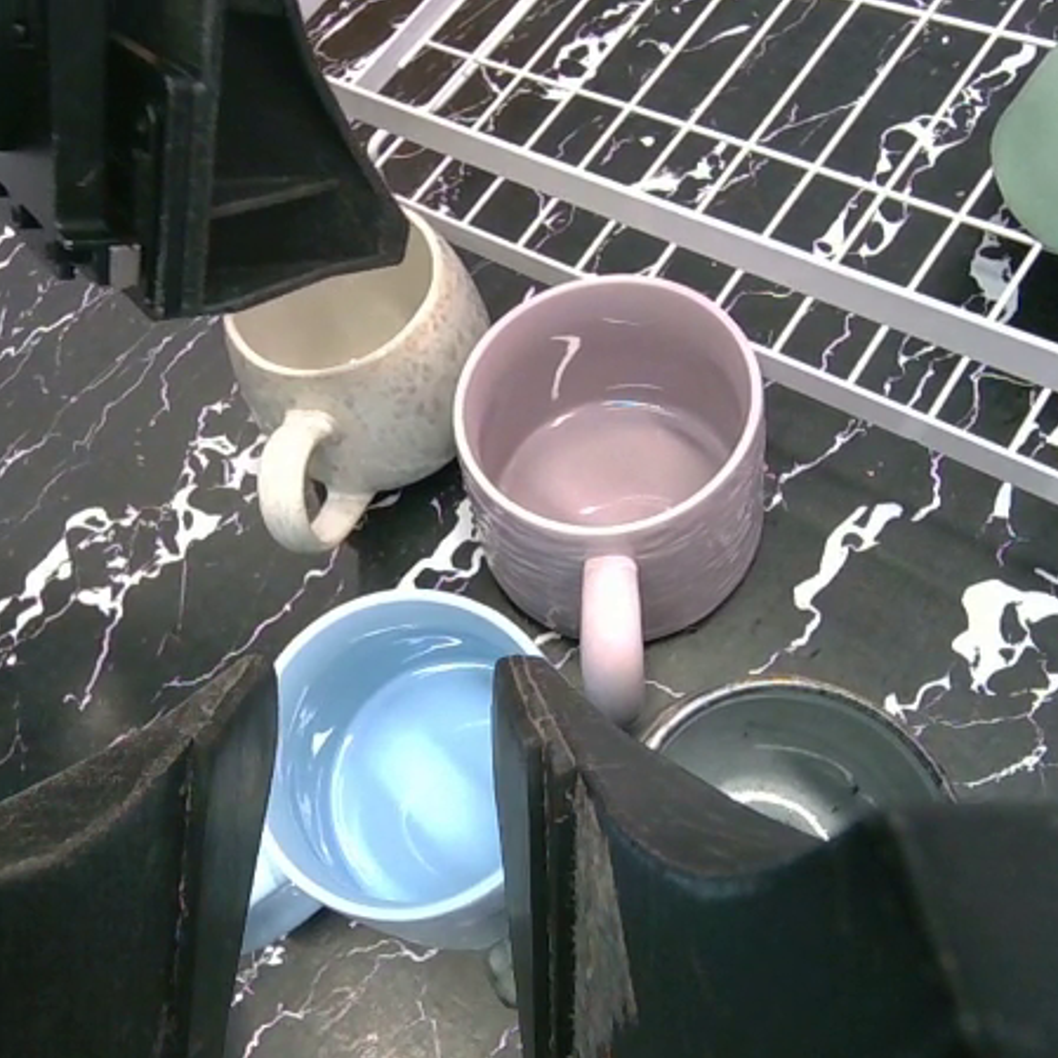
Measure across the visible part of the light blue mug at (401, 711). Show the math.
Real span ~ 9.0 cm
Edge pixels: (378, 928), (414, 593)
Apparent span = sqrt((414 - 378)**2 + (928 - 593)**2) = 337 px
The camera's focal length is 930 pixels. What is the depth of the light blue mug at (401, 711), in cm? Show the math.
Depth = focal length * real span / apparent span = 930 * 9.0 / 337 = 24.8 cm
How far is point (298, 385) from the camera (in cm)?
30.4
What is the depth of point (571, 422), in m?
0.360
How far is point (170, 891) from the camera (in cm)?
9.5
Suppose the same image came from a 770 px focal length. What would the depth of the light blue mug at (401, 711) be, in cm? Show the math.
Depth = focal length * real span / apparent span = 770 * 9.0 / 337 = 20.6 cm
